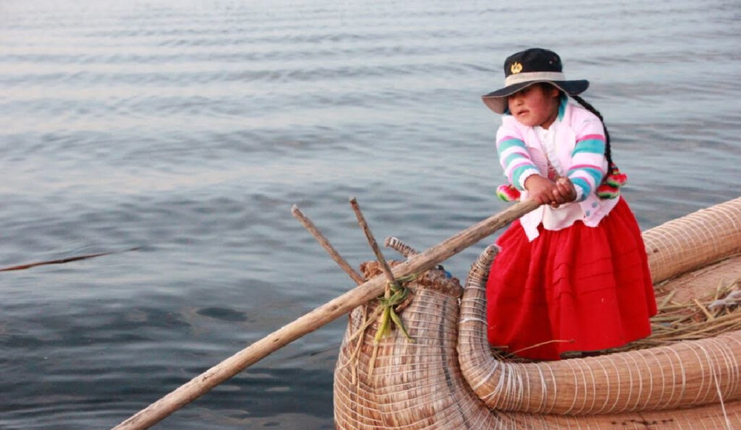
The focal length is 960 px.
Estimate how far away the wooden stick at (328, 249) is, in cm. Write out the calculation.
Edges: (291, 206), (362, 283)
Physical size ≈ 35.5 cm
Size in pixels = √((362 − 291)² + (283 − 206)²) = 105 px
Distance from the camera = focal length × physical size / size in pixels = 960 × 35.5 / 105 = 324.6 cm
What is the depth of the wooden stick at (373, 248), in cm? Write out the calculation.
Edges: (350, 198), (397, 290)
Physical size ≈ 34.2 cm
Size in pixels = √((397 − 350)² + (290 − 198)²) = 103 px
Distance from the camera = focal length × physical size / size in pixels = 960 × 34.2 / 103 = 318.8 cm
